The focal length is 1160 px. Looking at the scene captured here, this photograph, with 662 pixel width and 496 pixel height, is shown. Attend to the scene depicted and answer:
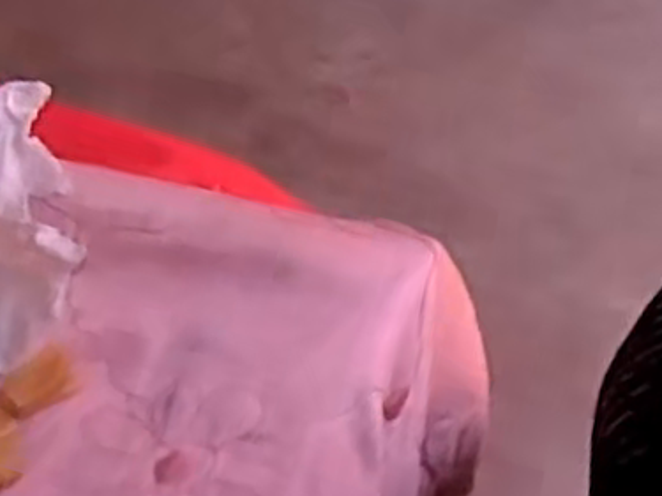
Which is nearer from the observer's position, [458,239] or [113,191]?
[113,191]

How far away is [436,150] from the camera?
106.6 cm

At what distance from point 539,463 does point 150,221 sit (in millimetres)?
486

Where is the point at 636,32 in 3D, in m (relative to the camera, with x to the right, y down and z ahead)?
(0.330, -0.232, 1.261)

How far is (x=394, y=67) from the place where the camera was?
46.10 inches

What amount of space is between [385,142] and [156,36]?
26.6cm

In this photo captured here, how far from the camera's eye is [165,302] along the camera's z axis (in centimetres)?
38.5

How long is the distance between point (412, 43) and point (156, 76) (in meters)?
0.279

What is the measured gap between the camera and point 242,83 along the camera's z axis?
1108mm

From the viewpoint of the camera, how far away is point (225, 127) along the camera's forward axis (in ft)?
3.452

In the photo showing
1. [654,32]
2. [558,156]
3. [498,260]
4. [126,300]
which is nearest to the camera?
[126,300]

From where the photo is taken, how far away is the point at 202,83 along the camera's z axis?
3.599 ft

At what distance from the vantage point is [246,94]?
1096 mm

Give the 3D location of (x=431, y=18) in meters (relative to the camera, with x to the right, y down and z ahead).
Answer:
(0.108, -0.246, 1.252)

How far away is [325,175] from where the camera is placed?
3.349 ft

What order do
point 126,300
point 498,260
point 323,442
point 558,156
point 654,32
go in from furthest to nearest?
point 654,32 → point 558,156 → point 498,260 → point 126,300 → point 323,442

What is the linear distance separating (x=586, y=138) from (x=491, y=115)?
0.093 meters

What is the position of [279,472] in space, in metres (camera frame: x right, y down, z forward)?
(-0.015, 0.067, 0.344)

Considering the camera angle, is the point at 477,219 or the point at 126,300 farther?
the point at 477,219

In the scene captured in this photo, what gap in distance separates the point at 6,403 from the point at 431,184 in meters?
0.699

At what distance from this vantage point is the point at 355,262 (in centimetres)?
39.0

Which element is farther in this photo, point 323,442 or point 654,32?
point 654,32

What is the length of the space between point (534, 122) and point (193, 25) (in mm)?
358
